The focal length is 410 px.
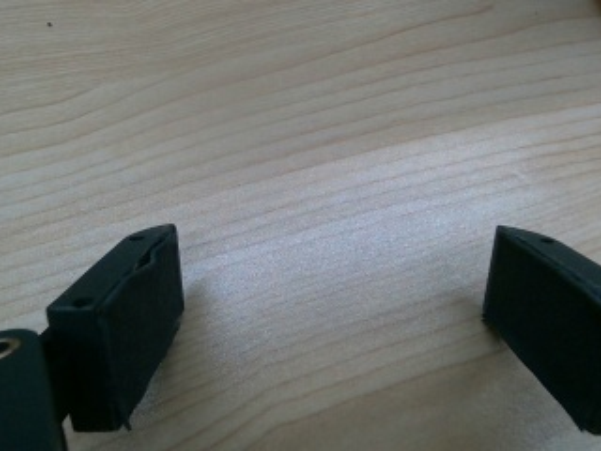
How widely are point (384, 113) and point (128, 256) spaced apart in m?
0.096

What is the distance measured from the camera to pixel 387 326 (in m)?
0.102

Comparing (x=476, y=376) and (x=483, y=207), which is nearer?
(x=476, y=376)

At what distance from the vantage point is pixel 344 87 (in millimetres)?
142

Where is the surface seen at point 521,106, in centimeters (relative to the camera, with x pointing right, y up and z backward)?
(7.5, 4.0, -13.9)

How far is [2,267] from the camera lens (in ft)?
0.354

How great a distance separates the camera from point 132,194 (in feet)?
0.393

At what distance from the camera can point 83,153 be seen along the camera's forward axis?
12.7 centimetres

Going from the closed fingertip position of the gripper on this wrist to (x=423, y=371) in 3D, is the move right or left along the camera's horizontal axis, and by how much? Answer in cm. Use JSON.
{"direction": "right", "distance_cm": 2.2}

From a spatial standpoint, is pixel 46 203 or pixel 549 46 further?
pixel 549 46

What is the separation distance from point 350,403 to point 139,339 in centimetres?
5.0

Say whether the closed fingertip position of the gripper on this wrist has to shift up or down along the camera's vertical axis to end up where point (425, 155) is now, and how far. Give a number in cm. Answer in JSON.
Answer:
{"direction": "up", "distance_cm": 3.0}

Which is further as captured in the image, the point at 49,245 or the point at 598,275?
the point at 49,245

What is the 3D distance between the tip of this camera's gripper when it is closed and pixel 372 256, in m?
0.012

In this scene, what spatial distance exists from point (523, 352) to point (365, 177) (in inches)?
2.51

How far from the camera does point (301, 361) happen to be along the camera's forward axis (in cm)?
9.8

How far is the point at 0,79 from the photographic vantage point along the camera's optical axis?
14.2cm

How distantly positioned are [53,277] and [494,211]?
12.4 centimetres

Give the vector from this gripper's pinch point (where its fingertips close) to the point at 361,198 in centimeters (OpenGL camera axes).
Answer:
(1.0, 1.6, -0.6)

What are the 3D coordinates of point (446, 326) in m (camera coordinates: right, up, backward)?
(0.036, -0.025, -0.102)

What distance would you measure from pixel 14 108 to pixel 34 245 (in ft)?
0.186

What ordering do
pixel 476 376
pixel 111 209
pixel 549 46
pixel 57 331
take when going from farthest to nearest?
pixel 549 46, pixel 111 209, pixel 476 376, pixel 57 331

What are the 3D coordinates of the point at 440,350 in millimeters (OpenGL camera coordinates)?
(34, -30, -99)

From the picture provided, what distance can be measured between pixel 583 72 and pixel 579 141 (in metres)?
0.034

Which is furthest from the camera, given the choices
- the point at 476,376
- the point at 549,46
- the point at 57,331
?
the point at 549,46

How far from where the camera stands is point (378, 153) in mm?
128

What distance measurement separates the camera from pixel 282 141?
0.130 metres
